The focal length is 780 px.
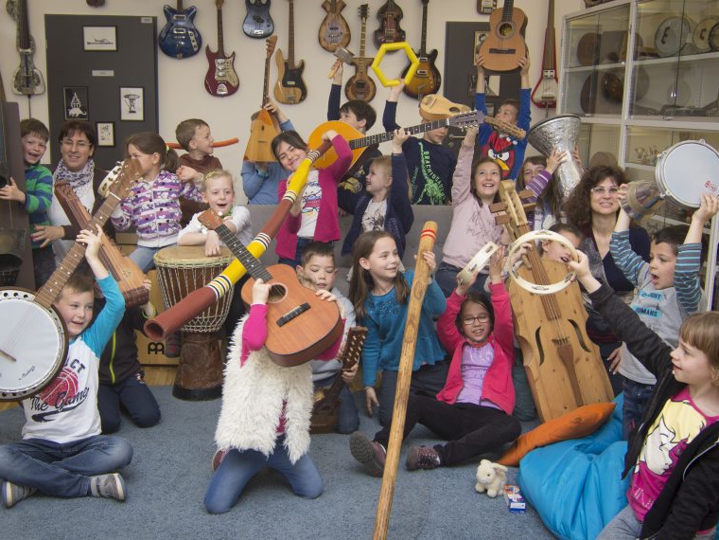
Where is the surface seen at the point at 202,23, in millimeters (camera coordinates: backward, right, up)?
(-7364, -1476, 2324)

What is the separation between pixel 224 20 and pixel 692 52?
4157 mm

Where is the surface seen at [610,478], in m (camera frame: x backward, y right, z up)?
(-2.78, 0.89, -0.74)

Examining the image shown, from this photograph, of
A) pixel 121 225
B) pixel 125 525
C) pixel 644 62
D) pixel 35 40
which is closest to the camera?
pixel 125 525

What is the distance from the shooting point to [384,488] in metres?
2.53

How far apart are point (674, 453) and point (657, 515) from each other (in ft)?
0.63

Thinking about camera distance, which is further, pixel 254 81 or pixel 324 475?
pixel 254 81

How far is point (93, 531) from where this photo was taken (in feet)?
9.16

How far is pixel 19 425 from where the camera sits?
3.75m

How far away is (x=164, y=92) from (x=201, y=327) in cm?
399

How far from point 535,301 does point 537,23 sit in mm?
4770

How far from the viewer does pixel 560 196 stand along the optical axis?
4.38 meters

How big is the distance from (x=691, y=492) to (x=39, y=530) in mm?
2186

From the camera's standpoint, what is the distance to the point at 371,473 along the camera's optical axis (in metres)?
3.25

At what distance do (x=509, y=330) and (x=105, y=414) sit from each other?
1947mm

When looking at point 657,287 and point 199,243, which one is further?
point 199,243

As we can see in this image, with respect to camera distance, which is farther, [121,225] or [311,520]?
[121,225]

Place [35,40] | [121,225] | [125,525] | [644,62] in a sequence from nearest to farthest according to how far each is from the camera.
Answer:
[125,525] → [121,225] → [644,62] → [35,40]

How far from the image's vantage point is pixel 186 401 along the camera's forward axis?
164 inches

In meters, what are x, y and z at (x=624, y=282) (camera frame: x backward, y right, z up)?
(-3.90, 1.32, -0.06)

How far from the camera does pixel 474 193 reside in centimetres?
467

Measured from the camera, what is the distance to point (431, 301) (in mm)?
3743

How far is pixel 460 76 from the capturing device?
24.7 ft
